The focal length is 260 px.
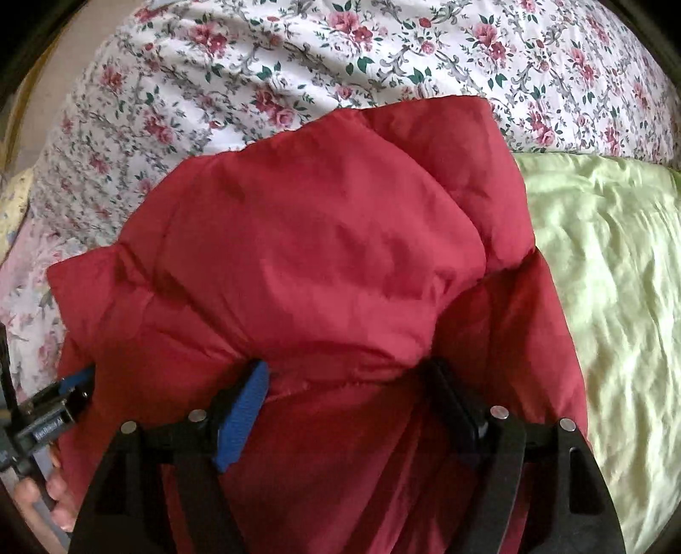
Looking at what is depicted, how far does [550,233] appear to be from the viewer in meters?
0.163

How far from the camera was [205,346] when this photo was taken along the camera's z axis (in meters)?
0.102

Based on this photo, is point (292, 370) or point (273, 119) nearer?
point (292, 370)

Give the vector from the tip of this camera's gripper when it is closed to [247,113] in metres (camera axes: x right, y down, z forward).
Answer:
(-0.102, -0.220, 0.084)

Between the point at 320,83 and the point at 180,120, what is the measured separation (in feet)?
0.533

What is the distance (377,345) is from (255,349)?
1.97 inches

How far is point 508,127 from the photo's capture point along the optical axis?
0.654 ft

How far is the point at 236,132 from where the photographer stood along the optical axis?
22.9cm

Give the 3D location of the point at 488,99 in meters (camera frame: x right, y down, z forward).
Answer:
(0.147, -0.195, 0.185)

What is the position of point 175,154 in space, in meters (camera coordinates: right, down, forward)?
(-0.206, -0.165, 0.239)

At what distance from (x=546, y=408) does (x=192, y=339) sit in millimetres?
149

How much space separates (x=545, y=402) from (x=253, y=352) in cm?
11.9

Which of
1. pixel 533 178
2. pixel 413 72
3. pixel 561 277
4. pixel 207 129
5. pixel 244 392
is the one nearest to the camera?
pixel 244 392

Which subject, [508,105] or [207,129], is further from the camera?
[207,129]

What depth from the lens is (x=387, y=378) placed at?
105mm

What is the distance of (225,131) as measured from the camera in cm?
22.6

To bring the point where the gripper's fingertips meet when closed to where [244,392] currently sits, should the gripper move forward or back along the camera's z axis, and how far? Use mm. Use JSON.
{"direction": "back", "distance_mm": 45}

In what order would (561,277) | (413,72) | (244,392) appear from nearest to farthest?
(244,392) < (561,277) < (413,72)

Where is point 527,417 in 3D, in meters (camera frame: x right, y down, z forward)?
(0.067, 0.047, 0.071)

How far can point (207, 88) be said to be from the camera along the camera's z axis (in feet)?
0.598

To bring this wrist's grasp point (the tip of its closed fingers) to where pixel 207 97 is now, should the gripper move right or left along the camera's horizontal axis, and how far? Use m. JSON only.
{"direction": "left", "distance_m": 0.146}

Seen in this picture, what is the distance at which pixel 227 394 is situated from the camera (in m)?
0.081

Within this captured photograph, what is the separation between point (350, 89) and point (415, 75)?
0.211 ft

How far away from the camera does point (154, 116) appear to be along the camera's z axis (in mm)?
192

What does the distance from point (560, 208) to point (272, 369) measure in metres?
0.262

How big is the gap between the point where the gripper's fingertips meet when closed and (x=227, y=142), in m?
0.263

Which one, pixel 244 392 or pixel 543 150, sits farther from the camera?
pixel 543 150
